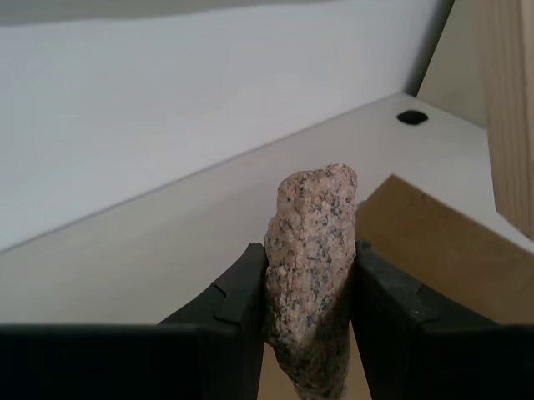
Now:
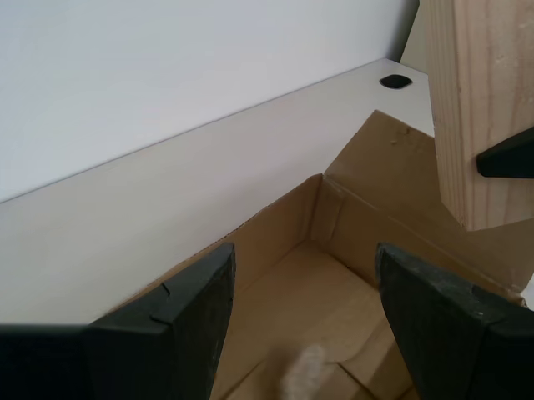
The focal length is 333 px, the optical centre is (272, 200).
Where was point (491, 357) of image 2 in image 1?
on the gripper
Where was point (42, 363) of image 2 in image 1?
on the gripper
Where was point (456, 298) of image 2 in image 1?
on the gripper
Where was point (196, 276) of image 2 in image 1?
on the gripper
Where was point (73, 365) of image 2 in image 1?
on the gripper
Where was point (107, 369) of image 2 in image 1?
on the gripper
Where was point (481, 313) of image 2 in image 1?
on the gripper
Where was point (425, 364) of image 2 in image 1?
on the gripper
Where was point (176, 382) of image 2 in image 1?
on the gripper
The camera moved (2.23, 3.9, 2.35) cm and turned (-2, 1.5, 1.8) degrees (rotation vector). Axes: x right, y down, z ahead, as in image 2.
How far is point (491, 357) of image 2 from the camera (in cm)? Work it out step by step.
Match in image 1: it moves with the camera, so can't triangulate
Depth ~ 5.7 cm
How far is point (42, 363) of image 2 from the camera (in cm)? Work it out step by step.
Match in image 1: it moves with the camera, so can't triangulate
Depth ~ 3.7 cm
